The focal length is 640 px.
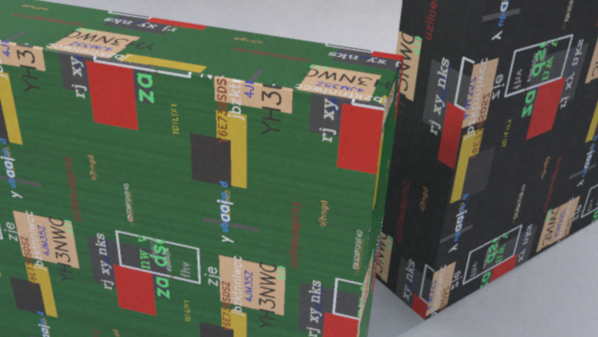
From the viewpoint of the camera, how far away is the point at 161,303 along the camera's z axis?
0.323 m

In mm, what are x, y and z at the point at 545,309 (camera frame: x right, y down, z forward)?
(166, 94, 422)

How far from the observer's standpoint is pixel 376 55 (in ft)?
0.904

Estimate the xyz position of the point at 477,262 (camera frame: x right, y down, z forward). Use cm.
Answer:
(11.8, 6.2, 41.6)

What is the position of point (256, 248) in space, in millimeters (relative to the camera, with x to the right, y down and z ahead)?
(-19, 36, 287)

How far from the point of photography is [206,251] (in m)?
0.297

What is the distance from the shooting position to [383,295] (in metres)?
0.428

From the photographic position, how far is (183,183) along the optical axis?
0.280 metres

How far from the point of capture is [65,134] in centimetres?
28.5

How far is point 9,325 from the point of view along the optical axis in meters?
0.367

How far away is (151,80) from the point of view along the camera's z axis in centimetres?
25.8

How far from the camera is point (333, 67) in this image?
0.262 meters
